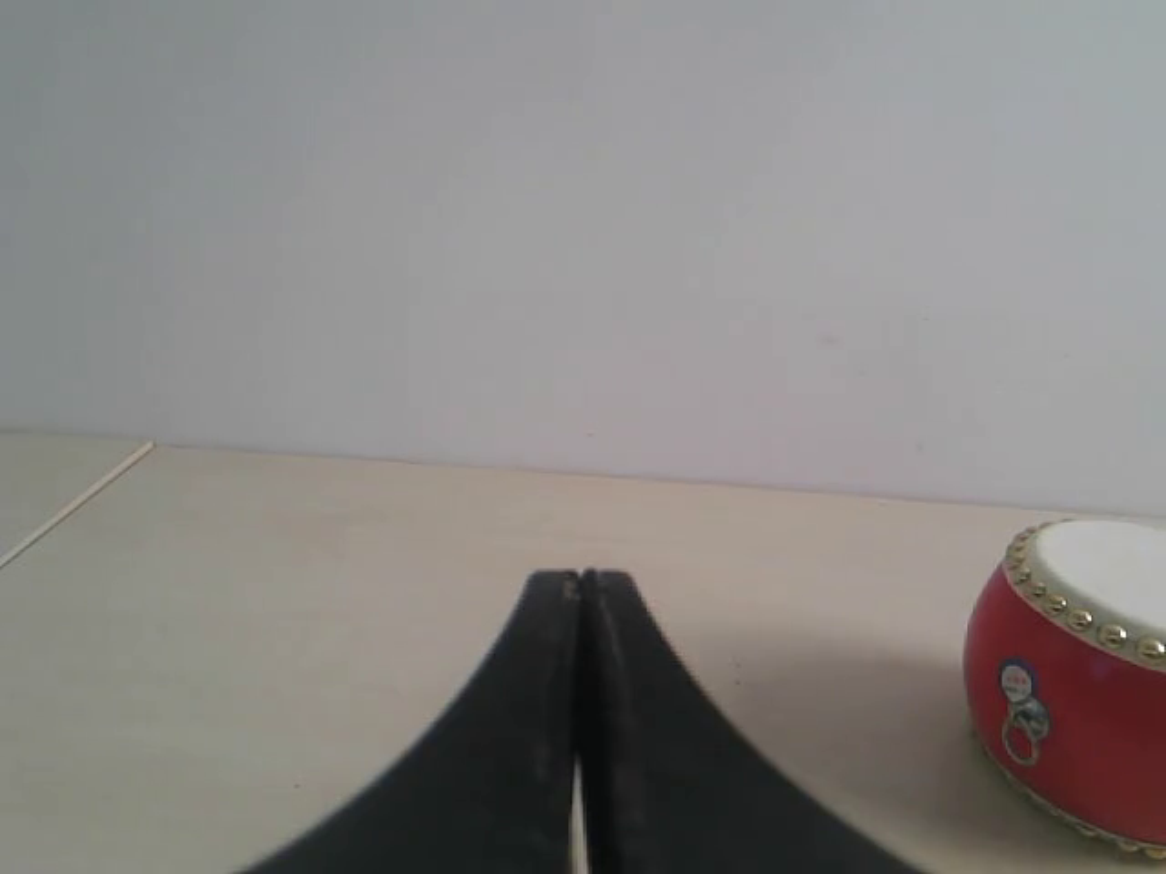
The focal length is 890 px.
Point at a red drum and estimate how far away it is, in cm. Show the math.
Location: (1077, 701)
Endpoints: (1063, 521), (1063, 820)
Span in pixels = 820 - 521 = 299 px
True span ~ 12.1 cm
Depth = focal length * true span / span in pixels = 890 * 12.1 / 299 = 36.0 cm
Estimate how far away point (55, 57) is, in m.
0.549
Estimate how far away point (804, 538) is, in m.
0.584
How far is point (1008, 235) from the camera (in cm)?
54.5
